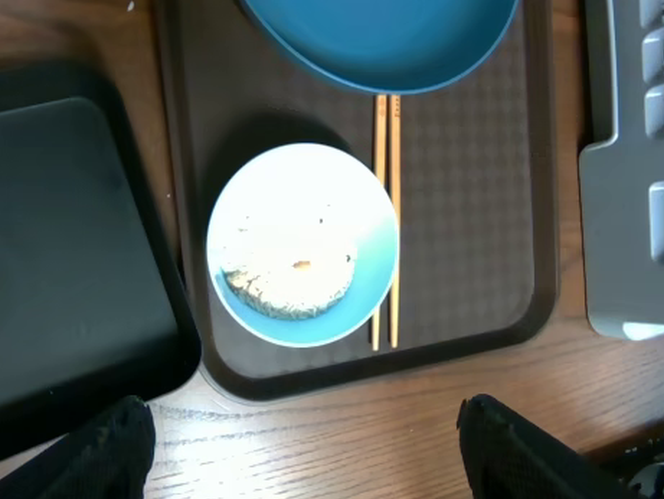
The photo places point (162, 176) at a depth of 288 mm.
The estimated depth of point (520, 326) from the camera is 401 mm.
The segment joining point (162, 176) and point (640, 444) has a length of 511 mm.
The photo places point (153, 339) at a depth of 292 mm.
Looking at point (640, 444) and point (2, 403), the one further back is point (640, 444).
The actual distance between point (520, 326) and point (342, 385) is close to 167 mm.
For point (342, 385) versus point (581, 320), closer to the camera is point (342, 385).
